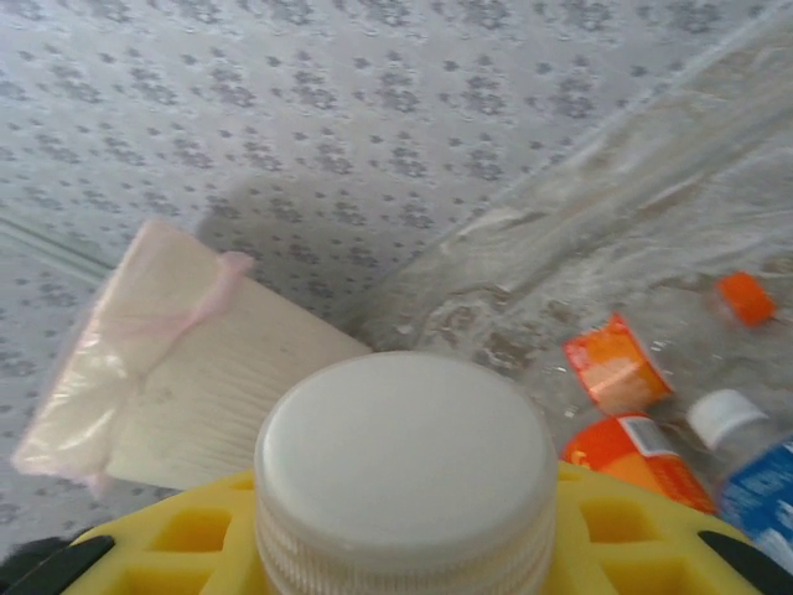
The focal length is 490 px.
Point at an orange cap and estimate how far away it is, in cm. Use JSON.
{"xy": [746, 299], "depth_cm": 26.8}
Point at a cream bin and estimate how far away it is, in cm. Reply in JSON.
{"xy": [187, 373], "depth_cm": 40.9}
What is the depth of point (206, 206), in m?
0.648
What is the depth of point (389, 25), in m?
0.433
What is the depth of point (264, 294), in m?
0.508
